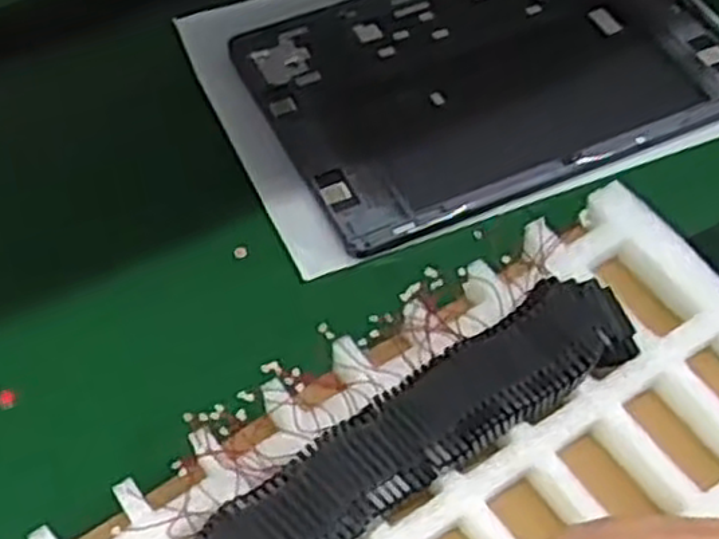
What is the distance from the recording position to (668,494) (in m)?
0.376

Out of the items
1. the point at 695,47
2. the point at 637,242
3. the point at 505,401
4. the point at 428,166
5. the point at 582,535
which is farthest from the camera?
the point at 695,47

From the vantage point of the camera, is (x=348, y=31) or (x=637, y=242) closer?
(x=637, y=242)

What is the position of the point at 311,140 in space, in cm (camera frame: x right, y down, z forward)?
(-2.5, -6.8, 50.2)

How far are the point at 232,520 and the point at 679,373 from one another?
0.189 m

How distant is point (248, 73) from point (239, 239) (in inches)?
4.33

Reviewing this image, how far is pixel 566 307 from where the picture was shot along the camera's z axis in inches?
15.24

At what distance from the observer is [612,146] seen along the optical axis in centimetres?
49.2

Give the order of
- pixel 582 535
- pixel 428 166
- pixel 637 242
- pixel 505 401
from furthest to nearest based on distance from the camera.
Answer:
1. pixel 428 166
2. pixel 637 242
3. pixel 505 401
4. pixel 582 535

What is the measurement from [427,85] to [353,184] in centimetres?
8.2

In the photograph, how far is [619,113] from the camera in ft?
1.672

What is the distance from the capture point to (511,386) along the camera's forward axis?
0.372 metres

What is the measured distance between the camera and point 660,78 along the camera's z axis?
525 mm

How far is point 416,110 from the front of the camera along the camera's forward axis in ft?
1.699

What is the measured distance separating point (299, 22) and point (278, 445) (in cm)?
28.1

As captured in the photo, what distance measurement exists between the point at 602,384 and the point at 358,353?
98 mm

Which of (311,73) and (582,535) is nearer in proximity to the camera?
(582,535)

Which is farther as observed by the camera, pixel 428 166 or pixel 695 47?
pixel 695 47

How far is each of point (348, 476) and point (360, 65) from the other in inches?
10.64

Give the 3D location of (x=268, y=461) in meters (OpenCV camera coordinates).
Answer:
(-0.034, 0.072, 0.354)

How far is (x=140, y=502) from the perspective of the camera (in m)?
0.351

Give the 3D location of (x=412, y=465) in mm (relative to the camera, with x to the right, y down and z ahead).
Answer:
(19, 72, 350)

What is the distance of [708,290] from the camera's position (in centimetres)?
41.4
